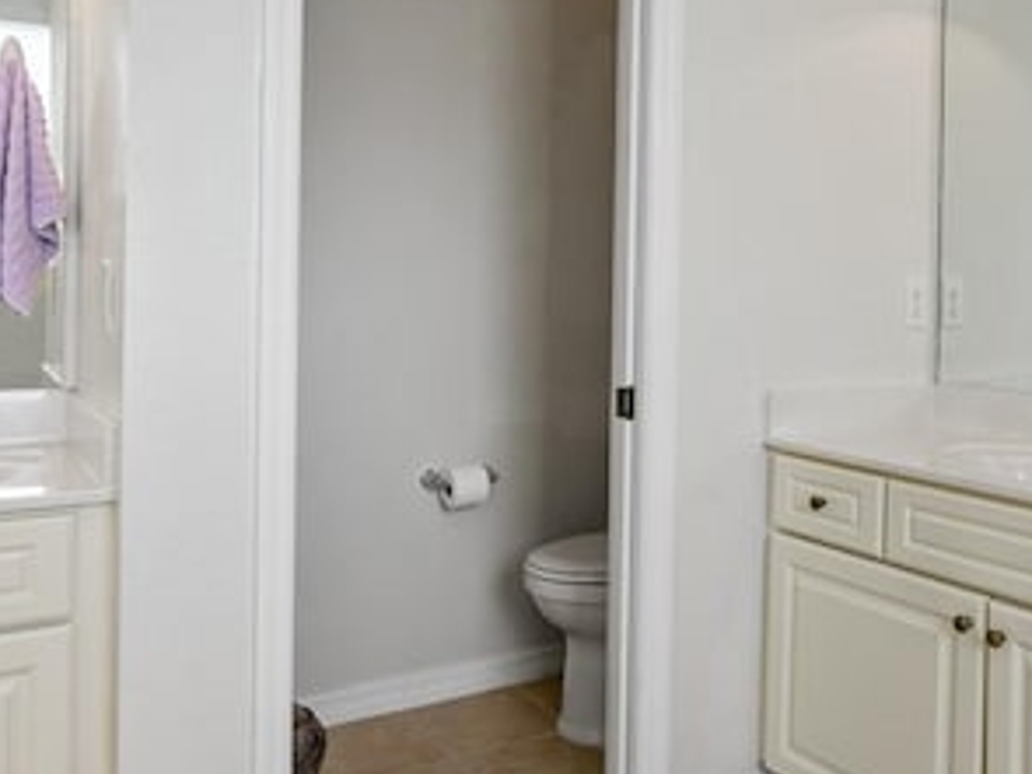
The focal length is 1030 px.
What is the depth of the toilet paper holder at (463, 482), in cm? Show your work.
Opposite edges: (420, 486), (499, 477)
Physical size ~ 22.7 cm
Size in the image = sqrt((499 - 420)**2 + (486 - 477)**2) = 80 px
Distance from the camera = focal length * physical size / size in the image = 1030 * 22.7 / 80 = 292.3 cm
